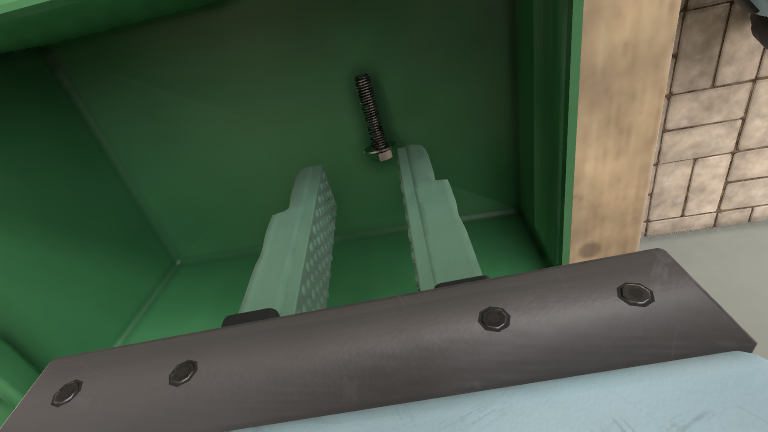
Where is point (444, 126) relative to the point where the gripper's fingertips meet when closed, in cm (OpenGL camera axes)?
(3.9, 3.2, -5.2)

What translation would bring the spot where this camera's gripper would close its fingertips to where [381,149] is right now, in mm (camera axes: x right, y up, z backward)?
(6, 19, -44)

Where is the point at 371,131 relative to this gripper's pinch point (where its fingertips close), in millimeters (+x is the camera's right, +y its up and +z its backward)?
(1, 28, -44)

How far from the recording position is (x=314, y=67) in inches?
7.48

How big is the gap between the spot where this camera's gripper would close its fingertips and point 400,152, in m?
0.019

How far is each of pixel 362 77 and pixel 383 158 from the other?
0.132 ft

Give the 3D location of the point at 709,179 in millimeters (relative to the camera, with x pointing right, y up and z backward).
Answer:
(998, 112, -1195)

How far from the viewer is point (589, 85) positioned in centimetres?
19.4

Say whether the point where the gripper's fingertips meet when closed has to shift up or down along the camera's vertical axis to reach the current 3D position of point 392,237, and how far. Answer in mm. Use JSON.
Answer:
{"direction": "down", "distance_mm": 28}

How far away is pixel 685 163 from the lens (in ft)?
3.836

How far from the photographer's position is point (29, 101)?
0.180 meters

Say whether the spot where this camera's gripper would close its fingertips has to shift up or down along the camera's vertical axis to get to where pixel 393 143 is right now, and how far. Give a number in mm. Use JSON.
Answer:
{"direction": "up", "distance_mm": 23}

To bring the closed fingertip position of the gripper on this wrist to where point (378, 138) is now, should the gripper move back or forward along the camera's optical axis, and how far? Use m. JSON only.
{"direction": "forward", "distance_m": 0.045}

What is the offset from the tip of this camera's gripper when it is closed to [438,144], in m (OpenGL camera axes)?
(0.036, 0.024, -0.057)

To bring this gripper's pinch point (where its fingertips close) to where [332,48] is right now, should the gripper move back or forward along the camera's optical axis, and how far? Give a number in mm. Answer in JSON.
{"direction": "forward", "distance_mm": 33}

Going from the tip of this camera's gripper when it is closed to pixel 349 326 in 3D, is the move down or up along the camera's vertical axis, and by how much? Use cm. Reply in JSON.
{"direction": "down", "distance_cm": 3.3}

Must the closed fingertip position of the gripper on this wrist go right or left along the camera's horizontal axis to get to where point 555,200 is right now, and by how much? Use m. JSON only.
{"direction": "right", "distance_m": 0.076}

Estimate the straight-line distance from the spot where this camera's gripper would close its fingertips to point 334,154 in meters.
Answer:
0.068
